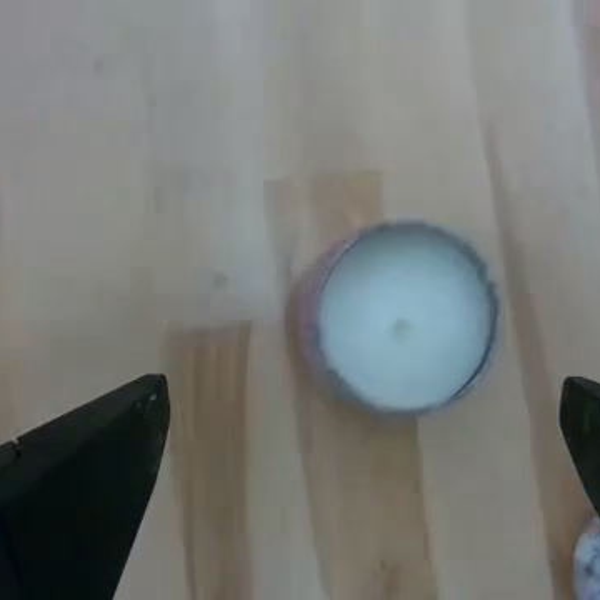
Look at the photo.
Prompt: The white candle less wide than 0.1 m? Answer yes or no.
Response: Yes

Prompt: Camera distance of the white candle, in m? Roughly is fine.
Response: 0.16

